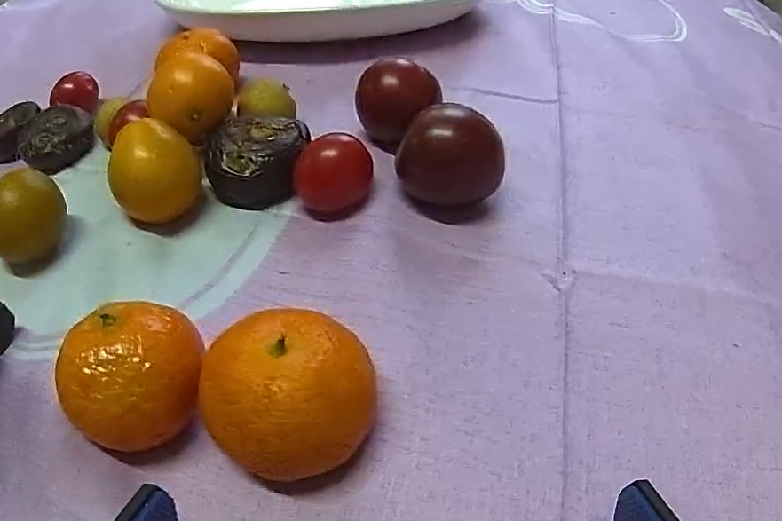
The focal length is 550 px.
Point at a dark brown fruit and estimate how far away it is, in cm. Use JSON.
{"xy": [451, 152], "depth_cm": 18.4}
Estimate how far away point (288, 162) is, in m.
0.201
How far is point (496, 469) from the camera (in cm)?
13.8
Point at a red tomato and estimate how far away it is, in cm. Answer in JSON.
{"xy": [333, 176], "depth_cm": 19.1}
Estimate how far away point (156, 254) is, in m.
0.188
